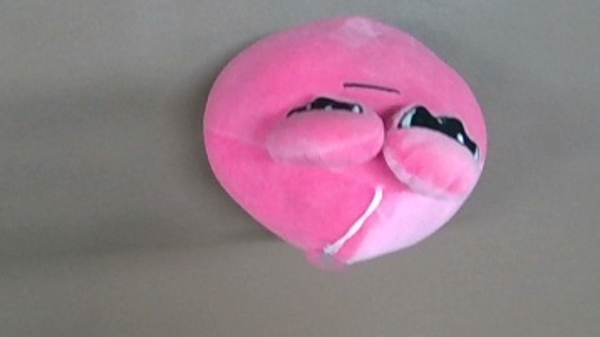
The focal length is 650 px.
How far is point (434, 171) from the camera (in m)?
0.33
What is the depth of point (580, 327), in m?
0.56
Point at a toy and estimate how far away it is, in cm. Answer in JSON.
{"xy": [347, 134], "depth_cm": 32.2}
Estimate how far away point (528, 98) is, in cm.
50.6
